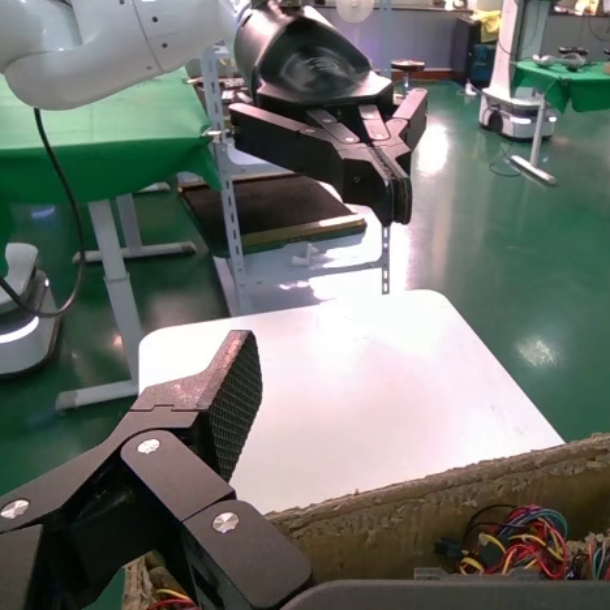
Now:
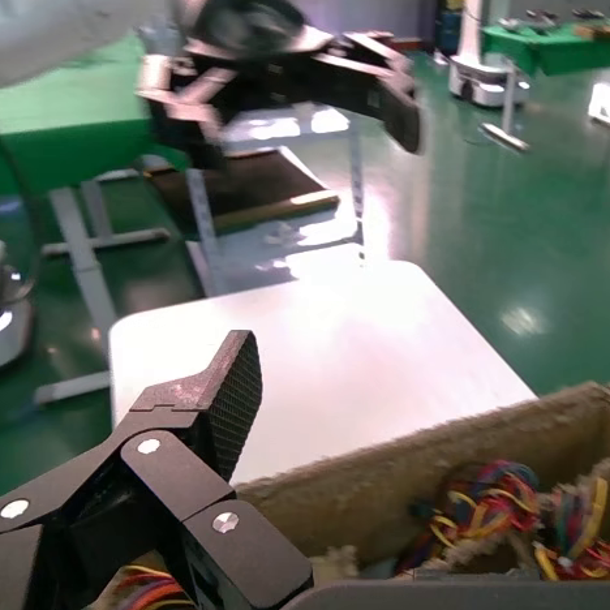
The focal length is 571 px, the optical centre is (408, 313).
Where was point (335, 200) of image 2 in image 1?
[362, 224]
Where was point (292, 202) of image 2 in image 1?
[320, 224]
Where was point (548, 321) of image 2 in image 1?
[567, 355]
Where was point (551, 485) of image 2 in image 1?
[584, 534]
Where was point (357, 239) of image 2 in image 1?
[382, 264]
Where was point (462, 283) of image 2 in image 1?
[482, 312]
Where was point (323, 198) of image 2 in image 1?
[350, 222]
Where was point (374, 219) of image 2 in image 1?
[398, 245]
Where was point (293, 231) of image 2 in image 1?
[320, 253]
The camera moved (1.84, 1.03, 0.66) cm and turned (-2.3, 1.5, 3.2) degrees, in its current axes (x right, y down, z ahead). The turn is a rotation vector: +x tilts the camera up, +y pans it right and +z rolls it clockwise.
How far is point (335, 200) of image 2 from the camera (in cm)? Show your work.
Same point in image 1: (362, 224)
Lens distortion: small
With the camera's turn undone = (362, 224) rotated by (2.3, -1.5, -3.2) degrees = (341, 203)
Shift in x = 341 − 335 = 6 px, too small to triangulate
Depth ≈ 192.3 cm
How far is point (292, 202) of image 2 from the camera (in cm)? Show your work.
Same point in image 1: (320, 224)
Lens distortion: small
With the camera's turn undone = (320, 224) rotated by (2.3, -1.5, -3.2) degrees = (298, 205)
Shift in x = 298 − 292 = 6 px, too small to triangulate
Depth ≈ 185.2 cm
